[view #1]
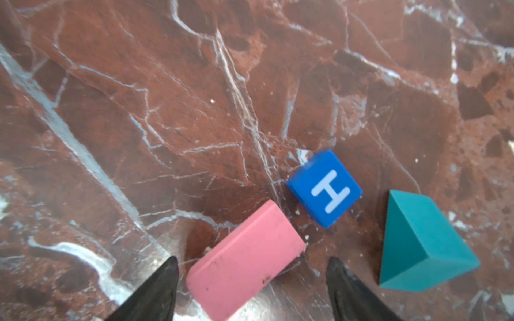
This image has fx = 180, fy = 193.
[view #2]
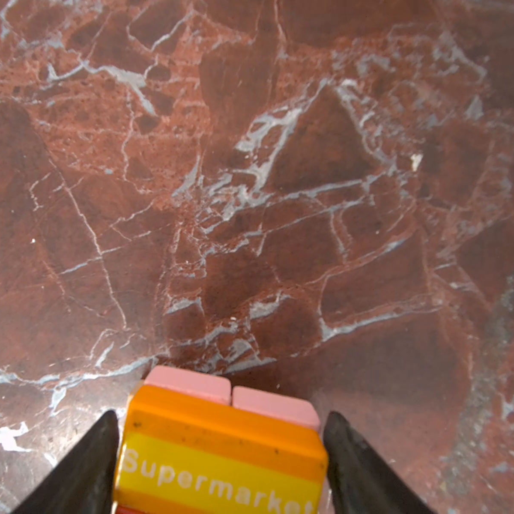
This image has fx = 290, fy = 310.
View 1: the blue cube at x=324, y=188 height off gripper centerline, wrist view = Up: 3 cm.
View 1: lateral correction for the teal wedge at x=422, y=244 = Right: 9 cm.
